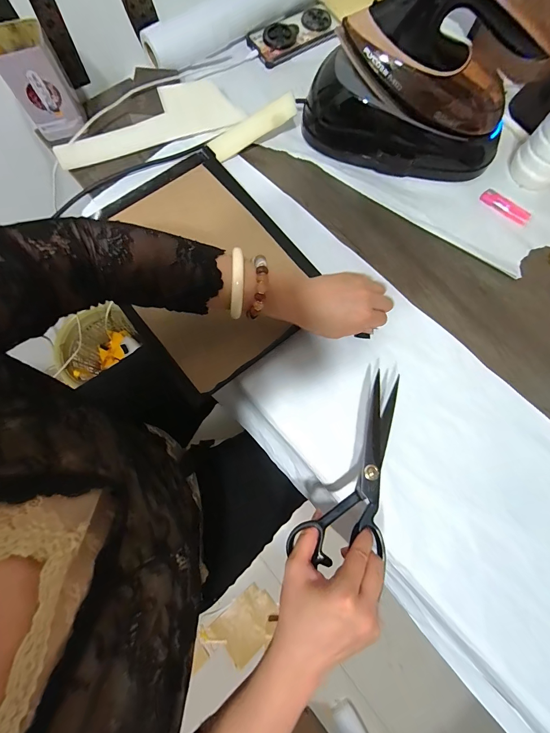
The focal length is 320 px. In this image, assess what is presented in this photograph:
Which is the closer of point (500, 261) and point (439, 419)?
point (439, 419)

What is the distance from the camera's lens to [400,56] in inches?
16.06

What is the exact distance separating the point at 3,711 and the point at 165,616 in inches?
4.17

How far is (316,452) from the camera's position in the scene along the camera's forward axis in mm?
414

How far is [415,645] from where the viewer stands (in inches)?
40.95

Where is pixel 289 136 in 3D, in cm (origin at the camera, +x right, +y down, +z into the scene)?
(2.5, -37.9, 52.8)

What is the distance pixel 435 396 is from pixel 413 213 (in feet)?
0.935

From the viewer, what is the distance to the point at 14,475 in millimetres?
201

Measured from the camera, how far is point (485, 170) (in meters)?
0.510

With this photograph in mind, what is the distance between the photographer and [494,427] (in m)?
0.421

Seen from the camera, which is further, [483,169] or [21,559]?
[483,169]

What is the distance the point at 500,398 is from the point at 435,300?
6.16 inches

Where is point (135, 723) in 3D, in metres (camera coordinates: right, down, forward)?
(-0.084, 0.214, 0.192)

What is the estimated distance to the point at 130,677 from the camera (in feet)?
0.665

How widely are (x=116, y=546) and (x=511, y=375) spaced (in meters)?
0.494

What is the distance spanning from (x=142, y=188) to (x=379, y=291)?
1.235 feet

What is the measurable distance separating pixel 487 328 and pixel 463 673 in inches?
17.52

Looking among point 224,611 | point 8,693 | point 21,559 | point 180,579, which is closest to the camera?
point 8,693

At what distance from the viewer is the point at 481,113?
448mm

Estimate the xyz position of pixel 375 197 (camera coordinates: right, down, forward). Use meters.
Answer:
(0.159, -0.266, 0.504)

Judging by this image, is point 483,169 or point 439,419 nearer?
point 439,419

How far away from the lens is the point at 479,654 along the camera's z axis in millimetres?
365

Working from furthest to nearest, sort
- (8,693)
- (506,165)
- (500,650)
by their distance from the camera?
(506,165)
(500,650)
(8,693)
